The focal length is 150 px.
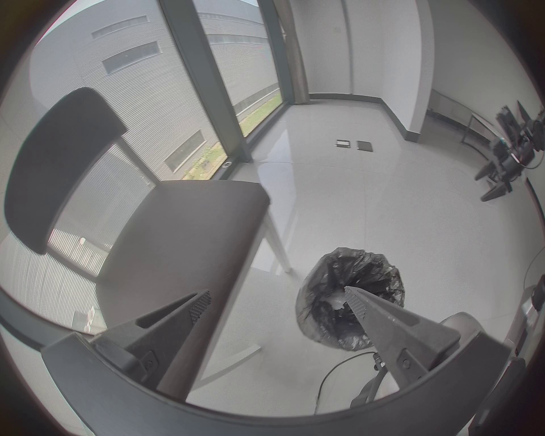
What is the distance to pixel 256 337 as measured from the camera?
1.495 ft

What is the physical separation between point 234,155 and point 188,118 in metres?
0.424

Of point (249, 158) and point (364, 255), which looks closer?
point (364, 255)

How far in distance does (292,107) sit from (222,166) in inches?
59.58

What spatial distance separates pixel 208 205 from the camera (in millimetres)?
237

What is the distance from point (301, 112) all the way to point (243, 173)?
124.4 centimetres

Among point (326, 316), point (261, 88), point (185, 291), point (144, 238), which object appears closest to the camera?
point (185, 291)

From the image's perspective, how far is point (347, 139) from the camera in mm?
1026

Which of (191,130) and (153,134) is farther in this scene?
(191,130)

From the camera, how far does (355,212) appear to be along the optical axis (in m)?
0.662

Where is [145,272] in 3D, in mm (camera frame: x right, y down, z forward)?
(-208, 87, 185)

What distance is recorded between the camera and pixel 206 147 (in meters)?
0.884

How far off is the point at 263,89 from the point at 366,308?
1.923 meters

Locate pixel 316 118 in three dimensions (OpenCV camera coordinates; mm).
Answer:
(473, -1075, 1352)

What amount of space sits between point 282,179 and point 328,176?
11.11 inches

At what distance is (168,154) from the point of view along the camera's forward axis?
0.652m

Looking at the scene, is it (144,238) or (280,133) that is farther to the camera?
(280,133)

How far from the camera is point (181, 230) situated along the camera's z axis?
21.7 centimetres

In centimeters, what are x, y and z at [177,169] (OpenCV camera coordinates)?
(-54.4, -28.7, 73.1)

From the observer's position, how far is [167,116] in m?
0.573

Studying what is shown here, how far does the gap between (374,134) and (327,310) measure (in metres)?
1.428

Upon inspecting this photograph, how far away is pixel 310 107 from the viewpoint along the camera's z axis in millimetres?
1606

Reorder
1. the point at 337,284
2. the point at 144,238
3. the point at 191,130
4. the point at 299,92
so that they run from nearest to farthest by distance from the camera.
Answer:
the point at 144,238
the point at 337,284
the point at 191,130
the point at 299,92
